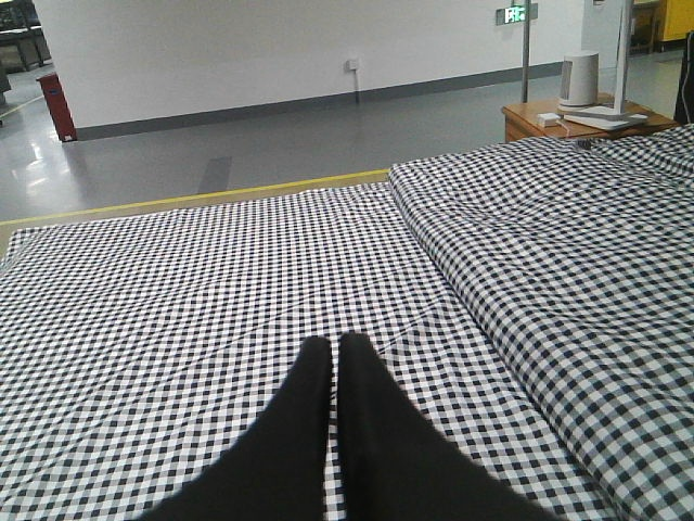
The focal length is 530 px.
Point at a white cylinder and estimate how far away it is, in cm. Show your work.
Location: (579, 70)
Endpoints: (579, 51), (579, 105)
Apparent size = 105 − 51 = 54 px
Physical size ≈ 18.1 cm
Distance from the camera = focal length × physical size / apparent size = 530 × 18.1 / 54 = 177.6 cm
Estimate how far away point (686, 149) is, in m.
1.344
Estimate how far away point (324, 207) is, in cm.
140.2
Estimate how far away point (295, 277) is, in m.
1.082
